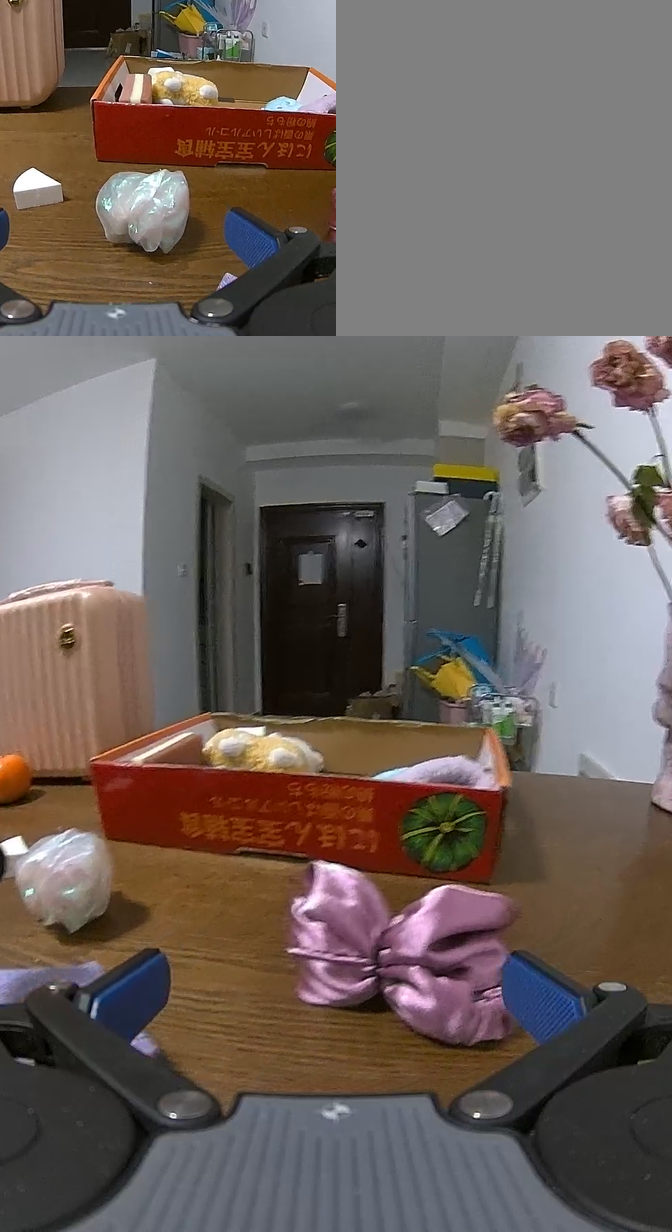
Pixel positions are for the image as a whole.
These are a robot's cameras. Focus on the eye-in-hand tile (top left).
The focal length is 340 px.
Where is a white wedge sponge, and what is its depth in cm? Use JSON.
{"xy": [37, 189], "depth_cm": 29.5}
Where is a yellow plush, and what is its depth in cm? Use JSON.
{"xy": [183, 87], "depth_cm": 44.6}
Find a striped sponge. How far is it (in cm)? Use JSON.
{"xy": [136, 88], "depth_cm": 38.2}
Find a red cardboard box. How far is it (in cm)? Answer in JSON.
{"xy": [233, 139], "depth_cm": 34.1}
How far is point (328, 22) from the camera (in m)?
1.112
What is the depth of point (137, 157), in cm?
36.7
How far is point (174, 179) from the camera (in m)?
0.237
